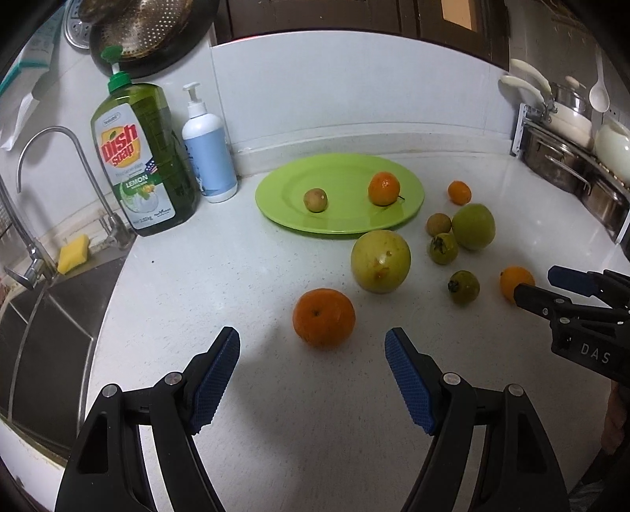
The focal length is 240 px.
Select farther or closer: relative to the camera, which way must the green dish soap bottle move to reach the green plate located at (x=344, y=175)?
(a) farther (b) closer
(a) farther
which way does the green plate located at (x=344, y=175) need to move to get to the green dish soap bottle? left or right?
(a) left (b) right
(a) left
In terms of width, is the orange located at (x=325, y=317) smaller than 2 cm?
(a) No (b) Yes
(a) No
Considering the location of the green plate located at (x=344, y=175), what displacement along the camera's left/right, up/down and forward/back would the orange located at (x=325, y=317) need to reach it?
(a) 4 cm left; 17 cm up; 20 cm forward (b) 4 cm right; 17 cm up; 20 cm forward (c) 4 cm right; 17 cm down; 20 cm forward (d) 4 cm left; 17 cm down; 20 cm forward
(b) 4 cm right; 17 cm up; 20 cm forward
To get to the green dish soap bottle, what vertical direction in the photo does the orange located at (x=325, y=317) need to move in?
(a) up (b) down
(a) up
